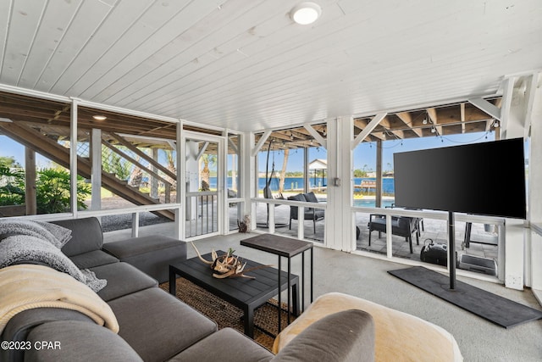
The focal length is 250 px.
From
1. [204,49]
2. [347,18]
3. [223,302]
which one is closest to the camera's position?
[347,18]

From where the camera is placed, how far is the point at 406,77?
2.58 metres

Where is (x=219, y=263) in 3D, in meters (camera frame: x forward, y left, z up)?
(2.23, 0.46, -0.74)

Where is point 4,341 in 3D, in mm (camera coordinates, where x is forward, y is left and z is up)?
(765, 823, -495)

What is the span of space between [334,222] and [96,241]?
11.3ft

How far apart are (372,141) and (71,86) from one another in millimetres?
5707

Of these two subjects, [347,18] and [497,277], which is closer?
[347,18]

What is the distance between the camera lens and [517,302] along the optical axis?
8.25 ft

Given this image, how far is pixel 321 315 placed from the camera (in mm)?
1556

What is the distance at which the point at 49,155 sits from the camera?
3367 millimetres

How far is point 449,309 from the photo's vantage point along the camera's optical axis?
239 cm

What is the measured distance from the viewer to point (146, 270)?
9.29 ft

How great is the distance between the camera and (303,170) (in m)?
6.98

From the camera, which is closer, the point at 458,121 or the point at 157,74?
the point at 157,74

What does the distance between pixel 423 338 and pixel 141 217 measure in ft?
19.5

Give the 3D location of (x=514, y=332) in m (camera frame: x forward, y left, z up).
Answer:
(2.04, -2.00, -1.25)

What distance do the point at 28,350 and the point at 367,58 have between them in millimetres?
2615

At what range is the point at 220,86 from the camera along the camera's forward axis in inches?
113

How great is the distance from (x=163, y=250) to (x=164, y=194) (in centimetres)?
199

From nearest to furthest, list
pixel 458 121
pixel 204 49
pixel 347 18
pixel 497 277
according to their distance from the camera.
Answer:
pixel 347 18, pixel 204 49, pixel 497 277, pixel 458 121

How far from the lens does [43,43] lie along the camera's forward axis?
1948 millimetres

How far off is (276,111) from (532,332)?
3667mm

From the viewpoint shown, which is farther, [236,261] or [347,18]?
[236,261]
